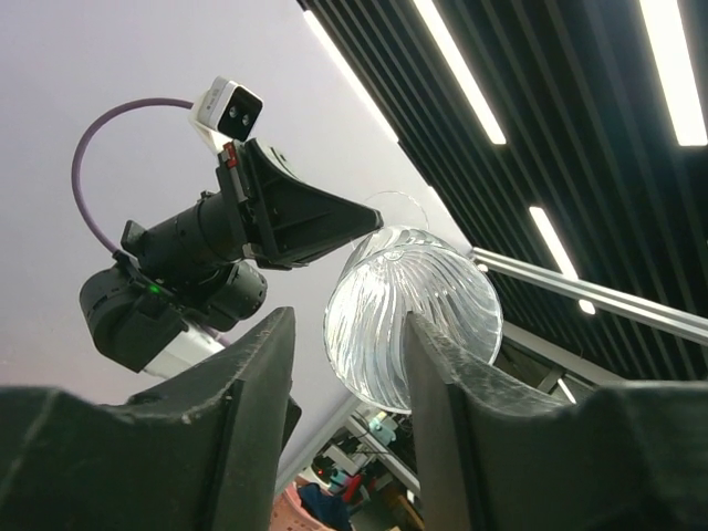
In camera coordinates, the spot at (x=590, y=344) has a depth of 385.8 centimeters.
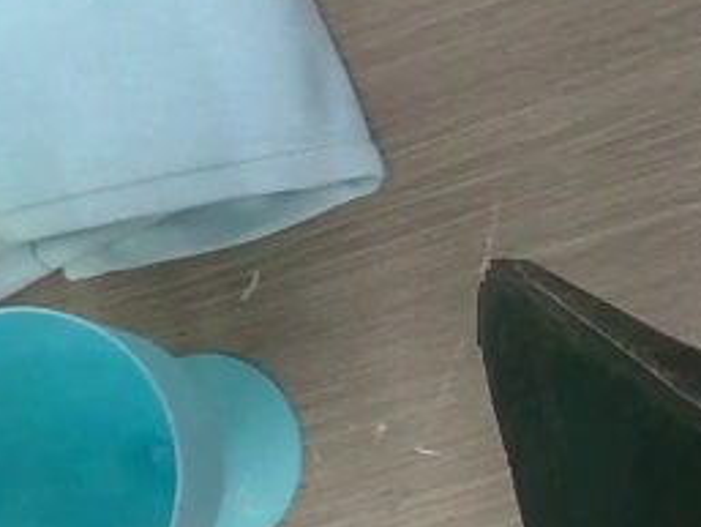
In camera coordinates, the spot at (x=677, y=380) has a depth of 10.3 centimeters.
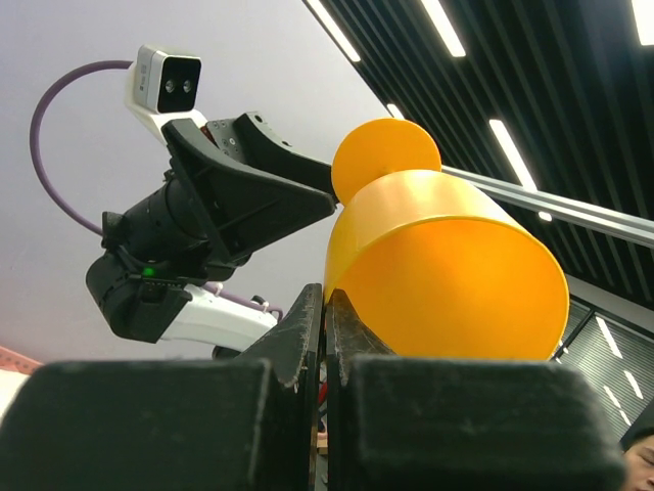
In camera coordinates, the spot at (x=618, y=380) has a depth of 366.0 centimeters.
